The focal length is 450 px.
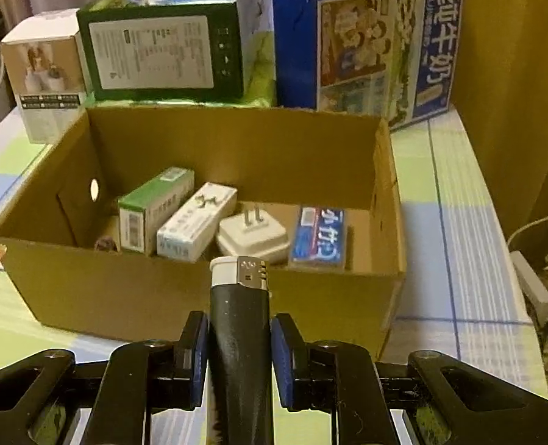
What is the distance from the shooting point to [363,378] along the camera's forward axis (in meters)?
0.082

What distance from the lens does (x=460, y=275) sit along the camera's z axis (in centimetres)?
46.2

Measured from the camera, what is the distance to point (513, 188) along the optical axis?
0.858m

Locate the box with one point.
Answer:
(192, 311)

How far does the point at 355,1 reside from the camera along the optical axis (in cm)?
48.6

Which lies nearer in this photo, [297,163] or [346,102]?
[297,163]

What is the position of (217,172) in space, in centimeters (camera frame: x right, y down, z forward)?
(-6.4, -5.8, 51.9)

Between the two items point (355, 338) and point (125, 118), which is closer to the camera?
point (355, 338)

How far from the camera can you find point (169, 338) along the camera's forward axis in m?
0.386

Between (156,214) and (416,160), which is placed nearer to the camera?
(156,214)

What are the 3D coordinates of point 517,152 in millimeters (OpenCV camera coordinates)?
(481, -135, 799)

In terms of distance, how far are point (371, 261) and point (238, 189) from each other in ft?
0.573

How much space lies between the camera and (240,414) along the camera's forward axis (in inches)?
4.49

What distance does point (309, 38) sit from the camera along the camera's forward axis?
19.56 inches

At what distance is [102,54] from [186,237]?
0.880 feet

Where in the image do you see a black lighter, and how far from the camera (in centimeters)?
(240, 330), 13.4 centimeters

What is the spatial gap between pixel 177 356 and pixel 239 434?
0.030m

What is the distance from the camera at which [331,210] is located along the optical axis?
1.606ft

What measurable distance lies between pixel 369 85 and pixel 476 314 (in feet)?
1.054
